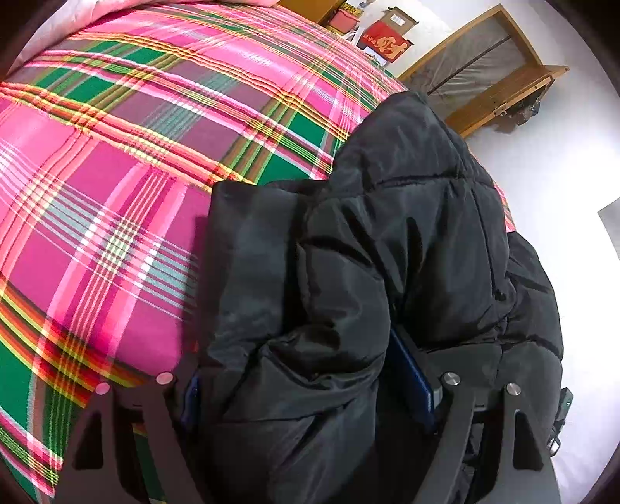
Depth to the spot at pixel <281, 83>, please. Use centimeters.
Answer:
Around 20.7 cm.
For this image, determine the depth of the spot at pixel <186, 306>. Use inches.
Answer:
Around 4.0 in.
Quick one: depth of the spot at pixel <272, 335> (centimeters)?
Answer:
Around 8.4 cm.
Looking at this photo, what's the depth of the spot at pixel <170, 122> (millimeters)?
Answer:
Around 124 mm.
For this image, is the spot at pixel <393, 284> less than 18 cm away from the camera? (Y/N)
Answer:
Y.
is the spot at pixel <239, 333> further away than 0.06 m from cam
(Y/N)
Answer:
Y.
